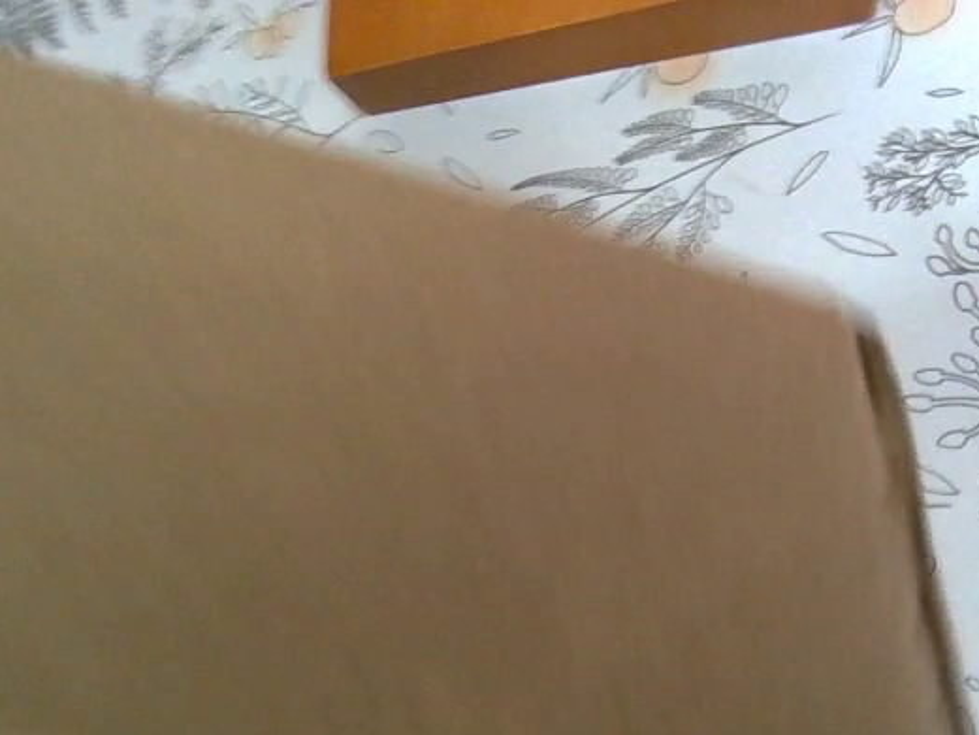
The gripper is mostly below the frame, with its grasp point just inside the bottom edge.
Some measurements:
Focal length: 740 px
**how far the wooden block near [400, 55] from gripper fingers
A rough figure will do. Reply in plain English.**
It measures 6 inches.

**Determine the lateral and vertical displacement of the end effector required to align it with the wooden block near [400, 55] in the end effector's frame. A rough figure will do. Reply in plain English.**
You'd move 1 inch left and 3 inches up.

